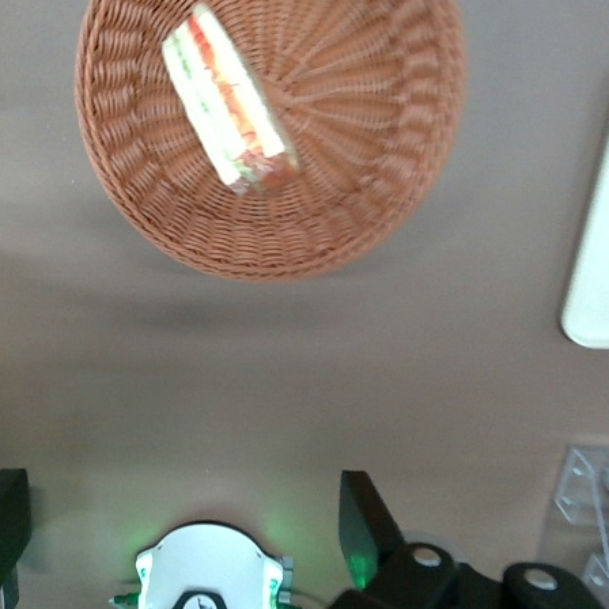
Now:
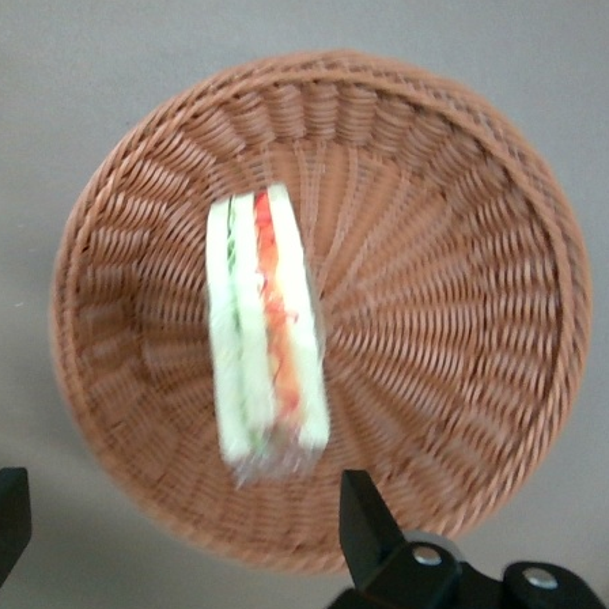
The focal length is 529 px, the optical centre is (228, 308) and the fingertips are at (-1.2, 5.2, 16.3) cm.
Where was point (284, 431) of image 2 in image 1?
[256, 155]
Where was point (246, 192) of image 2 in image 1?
[181, 22]
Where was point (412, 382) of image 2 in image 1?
[359, 109]
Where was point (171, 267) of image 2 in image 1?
[158, 105]
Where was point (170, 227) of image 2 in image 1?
[144, 75]
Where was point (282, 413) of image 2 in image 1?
[249, 144]
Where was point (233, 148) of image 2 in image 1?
out of view
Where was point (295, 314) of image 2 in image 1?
[236, 82]
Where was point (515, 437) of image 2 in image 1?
[437, 112]
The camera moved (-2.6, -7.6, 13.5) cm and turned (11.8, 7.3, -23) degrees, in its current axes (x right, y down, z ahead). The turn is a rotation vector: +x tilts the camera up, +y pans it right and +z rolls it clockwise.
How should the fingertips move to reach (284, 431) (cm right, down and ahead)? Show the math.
Match in image 1: (256, 155)
Lens distortion: small
Corrected for the turn = (256, 155) rotated by (-11.8, -7.3, 23) degrees = (224, 275)
Disparity in y = 275 - 431 = -156 px
Pixels from centre = 275 - 308 = -33 px
Depth = (focal length × move down - pixels from centre × move ahead) / disparity = (529 × (-7.6) - (-33) × 13.5) / (-156) = (-4020.4 - (-445.5)) / (-156) = -3574.9 / (-156) = 22.9 cm
Right of the camera = (x - centre x) × depth / focal length = (284 - 228) × 22.9 / 529 = 2.4 cm
Down from the camera = (y - centre y) × depth / focal length = (431 - 308) × 22.9 / 529 = 5.3 cm
Offset = (right, down, depth) - fingertips = (2.4, 5.3, 22.9) - (-1.2, 5.2, 16.3) = (3.6, 0.1, 6.6) cm
Between the fingers? no
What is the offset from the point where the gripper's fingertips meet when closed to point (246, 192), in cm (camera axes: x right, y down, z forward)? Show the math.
Match in image 1: (181, 22)
Lens distortion: small
Corrected for the turn = (181, 22) rotated by (-11.8, -7.3, 23) degrees = (207, 138)
Disparity in y = 138 - 192 = -54 px
Pixels from centre = 138 - 308 = -170 px
Depth = (focal length × move down - pixels from centre × move ahead) / disparity = (529 × (-7.6) - (-170) × 13.5) / (-54) = (-4020.4 - (-2295)) / (-54) = -1725.4 / (-54) = 32.0 cm
Right of the camera = (x - centre x) × depth / focal length = (246 - 228) × 32.0 / 529 = 1.1 cm
Down from the camera = (y - centre y) × depth / focal length = (192 - 308) × 32.0 / 529 = -7.0 cm
Offset = (right, down, depth) - fingertips = (1.1, -7.0, 32.0) - (-1.2, 5.2, 16.3) = (2.3, -12.2, 15.7) cm
Between the fingers? no
